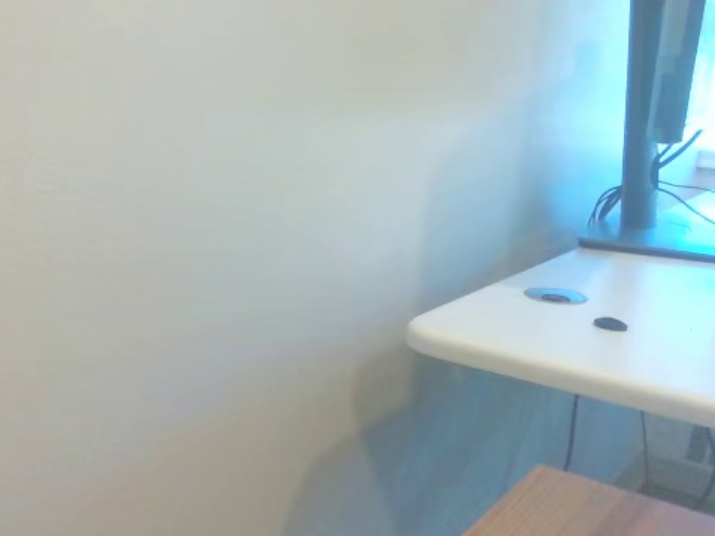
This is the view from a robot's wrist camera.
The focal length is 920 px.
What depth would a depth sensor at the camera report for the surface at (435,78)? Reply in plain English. Approximately 99.8 centimetres.
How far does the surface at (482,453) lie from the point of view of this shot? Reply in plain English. 134.0 centimetres or so.
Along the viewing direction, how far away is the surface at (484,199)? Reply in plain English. Roughly 117.8 centimetres from the viewpoint.
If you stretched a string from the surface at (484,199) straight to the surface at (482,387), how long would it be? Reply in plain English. ~28.3 centimetres
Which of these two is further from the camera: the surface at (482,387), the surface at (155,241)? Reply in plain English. Farther: the surface at (482,387)
